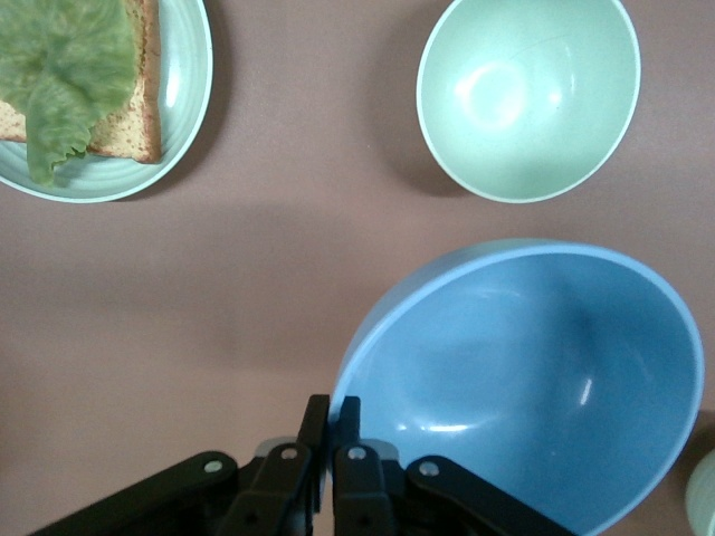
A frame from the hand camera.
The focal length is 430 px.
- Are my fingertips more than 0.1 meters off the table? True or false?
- True
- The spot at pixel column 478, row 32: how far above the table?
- 0.021 meters
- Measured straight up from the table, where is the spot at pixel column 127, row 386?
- 0.000 meters
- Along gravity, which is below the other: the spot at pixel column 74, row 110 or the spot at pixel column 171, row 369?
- The spot at pixel column 171, row 369
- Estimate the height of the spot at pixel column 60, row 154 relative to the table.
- 0.036 meters
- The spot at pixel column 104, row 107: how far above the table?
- 0.035 meters
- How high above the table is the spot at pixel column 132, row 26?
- 0.033 meters
